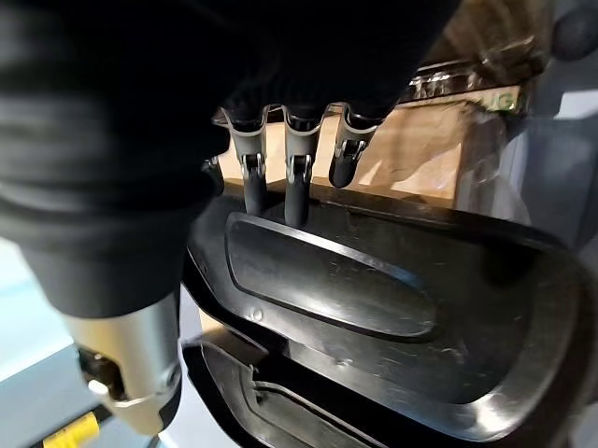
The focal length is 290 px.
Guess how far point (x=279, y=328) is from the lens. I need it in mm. I'd estimate 282 mm.
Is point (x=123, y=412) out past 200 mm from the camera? No.
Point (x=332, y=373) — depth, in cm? About 25.7 cm from the camera.
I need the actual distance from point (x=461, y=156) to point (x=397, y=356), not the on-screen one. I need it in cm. It comes to 14.4 cm.
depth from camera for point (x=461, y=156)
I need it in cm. Approximately 19.8 cm.
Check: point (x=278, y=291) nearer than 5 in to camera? No.
